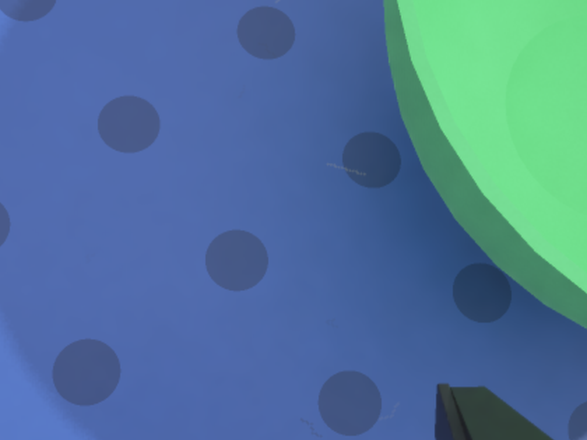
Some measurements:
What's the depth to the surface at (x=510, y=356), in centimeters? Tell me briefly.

Looking through the camera, the surface at (x=510, y=356) is about 20.6 centimeters away.

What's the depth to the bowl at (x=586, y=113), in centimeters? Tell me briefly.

Looking through the camera, the bowl at (x=586, y=113) is about 22.4 centimeters away.

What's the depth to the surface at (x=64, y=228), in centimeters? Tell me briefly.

Looking through the camera, the surface at (x=64, y=228) is about 20.2 centimeters away.

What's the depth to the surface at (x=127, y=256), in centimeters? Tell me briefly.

Looking through the camera, the surface at (x=127, y=256) is about 20.2 centimeters away.

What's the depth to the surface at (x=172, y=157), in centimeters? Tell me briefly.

Looking through the camera, the surface at (x=172, y=157) is about 21.0 centimeters away.

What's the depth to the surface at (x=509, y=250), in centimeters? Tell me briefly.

Looking through the camera, the surface at (x=509, y=250) is about 14.9 centimeters away.

